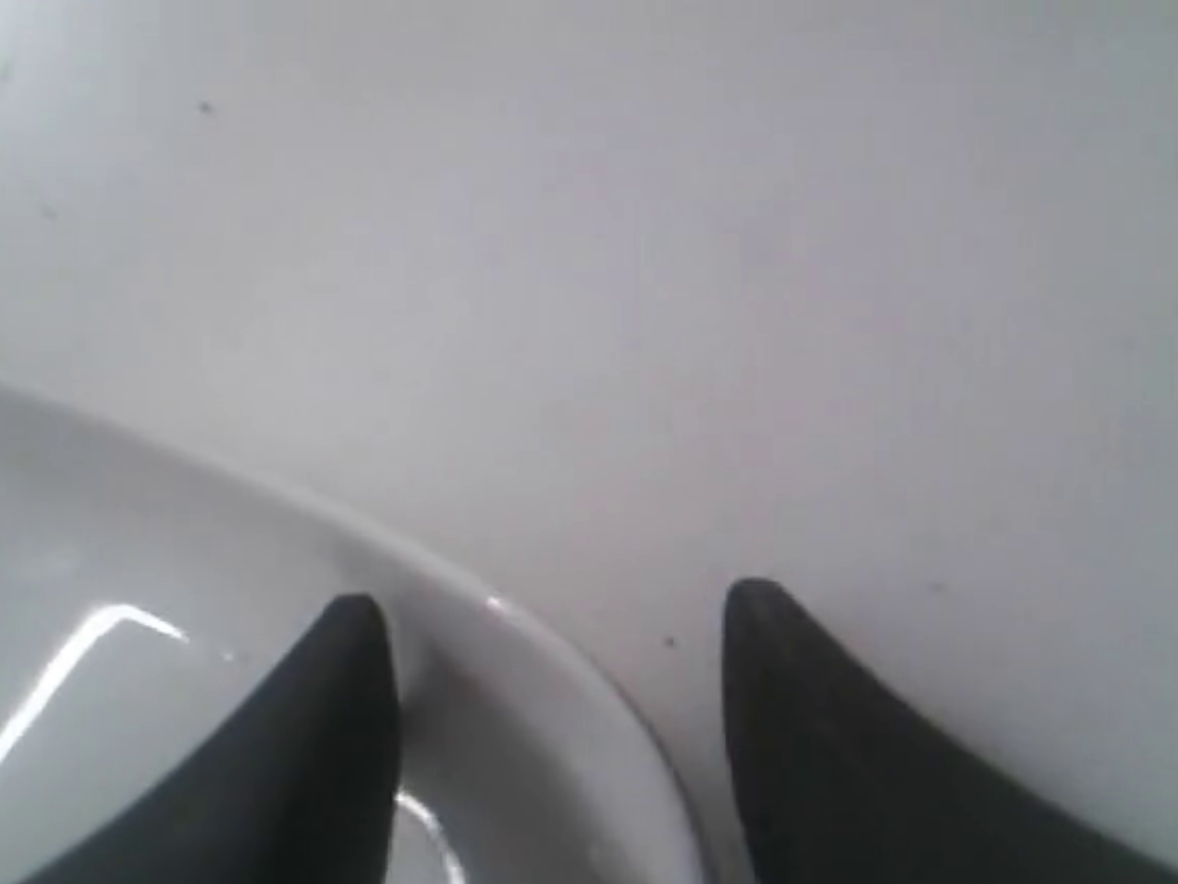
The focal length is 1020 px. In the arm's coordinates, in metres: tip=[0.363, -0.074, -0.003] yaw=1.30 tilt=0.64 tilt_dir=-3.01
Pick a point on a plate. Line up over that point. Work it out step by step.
Plate: pixel (63, 605)
Spot straight below the gripper: (539, 731)
Error right in the picture ≈ -0.067 m
Error up in the picture ≈ 0.016 m
Picture right, in the arm's axes = (cos(yaw), sin(yaw)) = (cos(1.30), sin(1.30)) = (0.267, 0.964)
Picture up, in the arm's axes = (-sin(yaw), cos(yaw)) = (-0.964, 0.267)
Move = error right × picture right + error up × picture up = -0.067 × (0.267, 0.964) + 0.016 × (-0.964, 0.267) = (-0.033, -0.060) m
New position = tip + move = (0.363, -0.074) + (-0.033, -0.060) = (0.330, -0.134) m
Length of the move = √((-0.033)² + (-0.060)²) = 0.068 m
Lined up before the move (within 0.02 m)? 0.068 ≥ 0.02, so no
